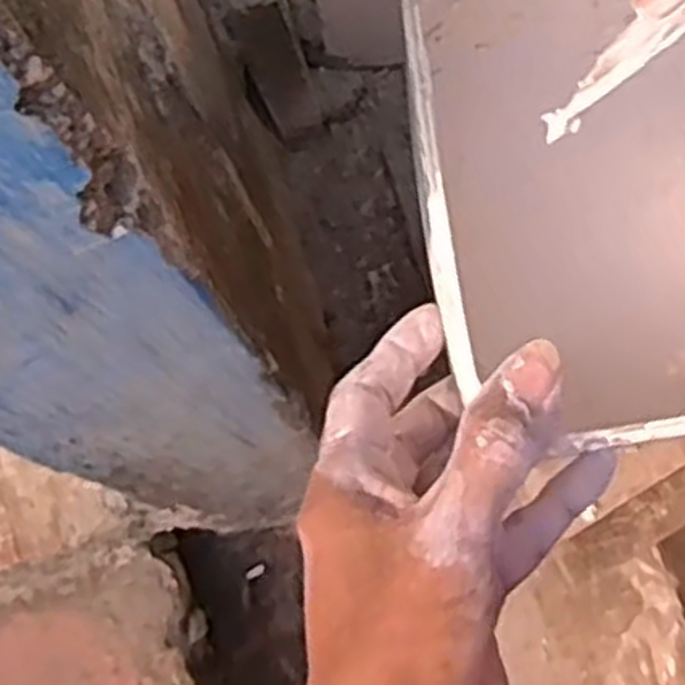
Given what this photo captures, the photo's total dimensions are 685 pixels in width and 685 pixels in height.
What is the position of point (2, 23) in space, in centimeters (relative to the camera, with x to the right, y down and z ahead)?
(-5.7, -5.5, 18.2)

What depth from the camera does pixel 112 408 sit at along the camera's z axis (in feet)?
1.220

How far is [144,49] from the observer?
332 millimetres

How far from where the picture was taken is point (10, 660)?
0.618 m

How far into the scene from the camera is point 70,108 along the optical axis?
21.2cm

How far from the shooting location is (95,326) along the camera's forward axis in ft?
1.002

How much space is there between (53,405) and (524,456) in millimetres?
164

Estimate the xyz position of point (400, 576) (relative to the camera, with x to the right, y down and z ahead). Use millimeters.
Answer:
(16, 59, 274)

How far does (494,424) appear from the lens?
10.85 inches

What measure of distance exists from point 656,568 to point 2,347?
0.440 meters

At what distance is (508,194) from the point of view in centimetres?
40.1

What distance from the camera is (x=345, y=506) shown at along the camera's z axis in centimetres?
30.0

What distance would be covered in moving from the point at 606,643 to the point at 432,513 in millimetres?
405

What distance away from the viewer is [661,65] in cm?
41.0

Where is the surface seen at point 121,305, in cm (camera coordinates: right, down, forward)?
(-5.8, -1.1, 29.5)

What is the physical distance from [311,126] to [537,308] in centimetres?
30.9
